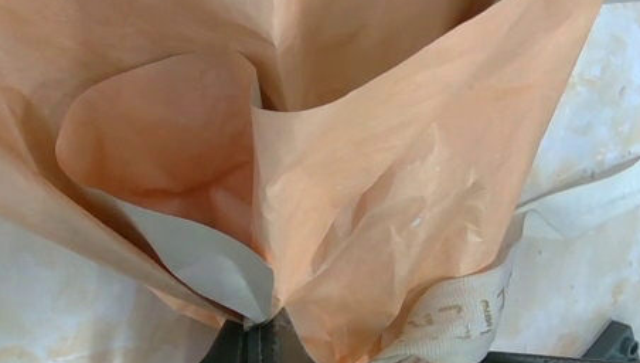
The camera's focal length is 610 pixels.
The real-world distance between pixel (72, 58) and pixel (29, 180) is approximately 3 centimetres.
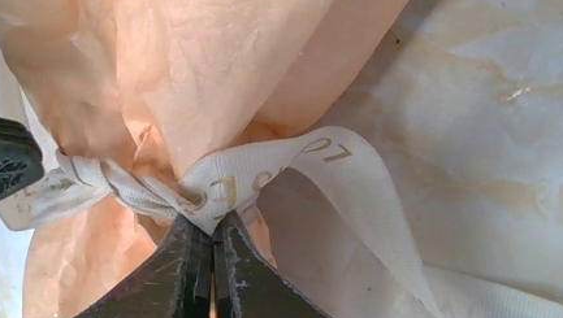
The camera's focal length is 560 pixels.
The real-world distance between pixel (129, 110) and pixel (425, 113) is approximately 9 centimetres.
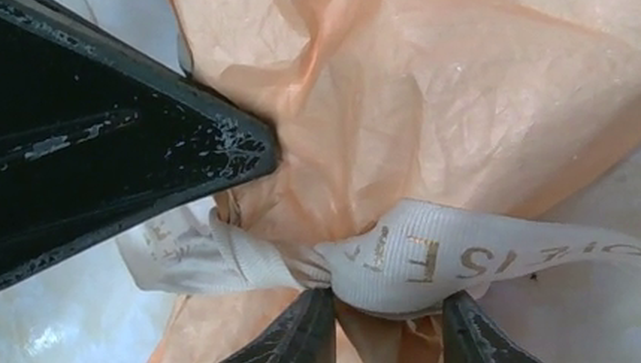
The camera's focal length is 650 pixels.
The real-world distance between pixel (416, 199) and pixel (317, 278) is approximately 4 centimetres.
